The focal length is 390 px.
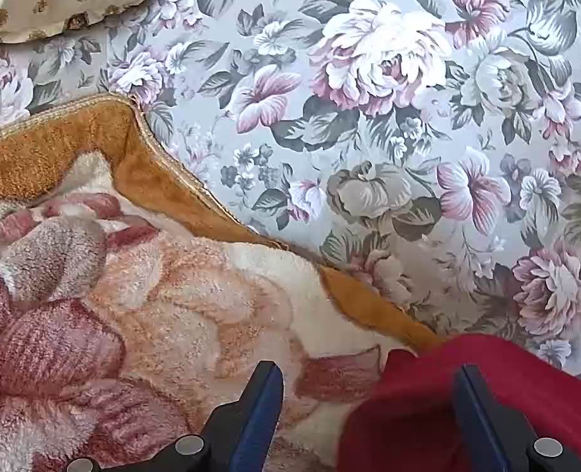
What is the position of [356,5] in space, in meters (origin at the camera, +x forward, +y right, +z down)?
(0.321, 0.051, -0.221)

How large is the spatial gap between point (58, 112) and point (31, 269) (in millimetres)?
180

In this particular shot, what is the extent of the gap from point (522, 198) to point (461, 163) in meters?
0.059

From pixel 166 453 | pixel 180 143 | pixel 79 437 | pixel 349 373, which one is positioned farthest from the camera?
pixel 180 143

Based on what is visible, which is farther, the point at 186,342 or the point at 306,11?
the point at 306,11

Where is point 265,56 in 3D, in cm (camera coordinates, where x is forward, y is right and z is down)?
(34.3, -2.9, -17.0)

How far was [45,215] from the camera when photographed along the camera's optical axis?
0.271 metres

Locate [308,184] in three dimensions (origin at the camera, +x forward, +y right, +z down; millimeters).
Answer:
(338, 15, -45)

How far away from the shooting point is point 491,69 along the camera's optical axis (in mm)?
292

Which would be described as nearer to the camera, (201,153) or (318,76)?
(318,76)

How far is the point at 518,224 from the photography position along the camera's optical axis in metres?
0.281

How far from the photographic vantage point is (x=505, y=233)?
284 mm

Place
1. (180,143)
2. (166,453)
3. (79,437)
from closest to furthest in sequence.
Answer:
(166,453) < (79,437) < (180,143)

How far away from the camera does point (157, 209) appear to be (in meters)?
0.348

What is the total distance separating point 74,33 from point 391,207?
0.382m

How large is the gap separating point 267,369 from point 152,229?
0.652 ft

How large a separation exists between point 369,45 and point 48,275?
1.032 ft

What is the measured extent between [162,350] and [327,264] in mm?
178

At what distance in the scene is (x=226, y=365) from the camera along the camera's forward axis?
0.731ft

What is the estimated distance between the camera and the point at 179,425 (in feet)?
0.586

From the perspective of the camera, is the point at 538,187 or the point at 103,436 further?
the point at 538,187

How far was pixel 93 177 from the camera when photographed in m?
0.348

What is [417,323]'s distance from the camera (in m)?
0.312
